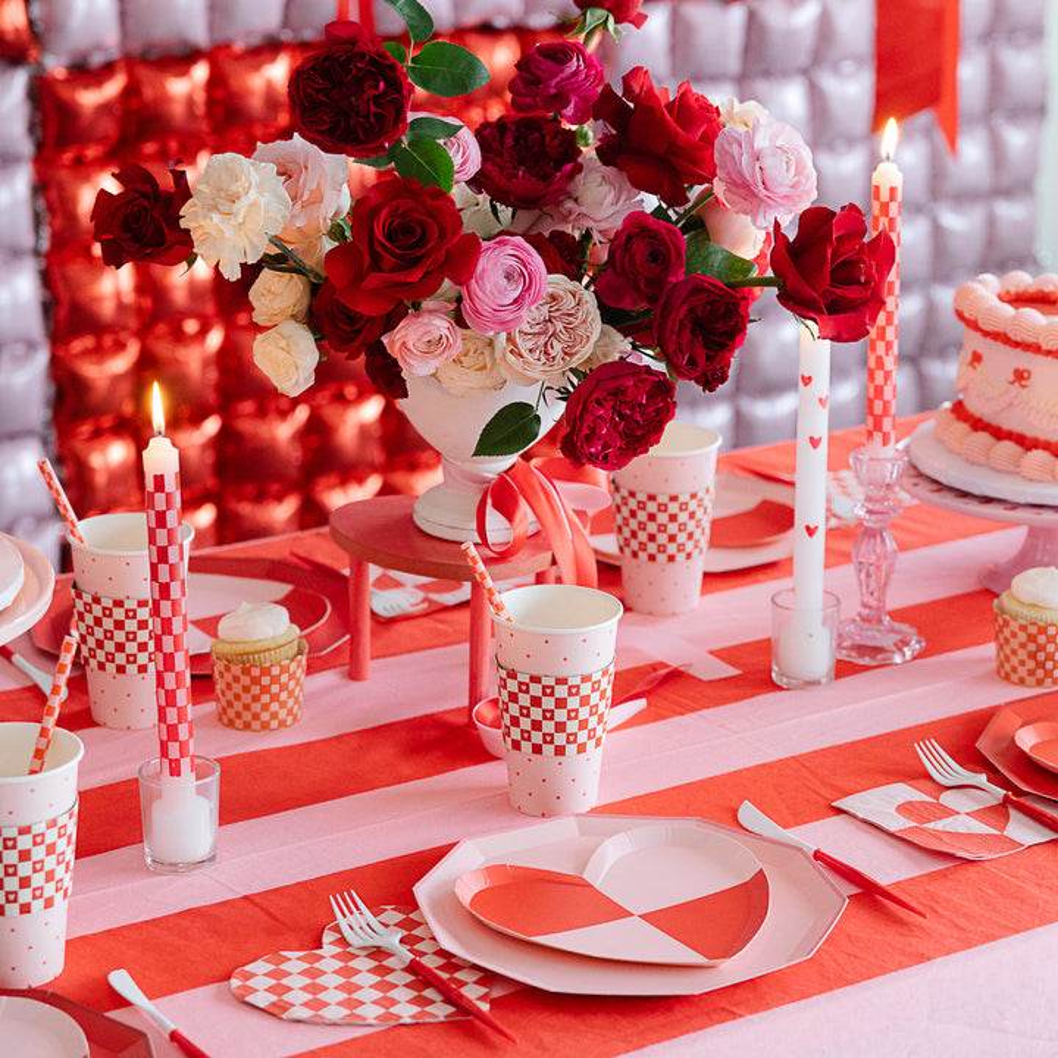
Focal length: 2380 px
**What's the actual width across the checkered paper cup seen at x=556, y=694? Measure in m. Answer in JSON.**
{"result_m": 0.08}

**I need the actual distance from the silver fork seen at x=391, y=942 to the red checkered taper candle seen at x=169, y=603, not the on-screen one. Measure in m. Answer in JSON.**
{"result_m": 0.27}

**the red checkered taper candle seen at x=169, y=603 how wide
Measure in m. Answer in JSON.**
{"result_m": 0.02}

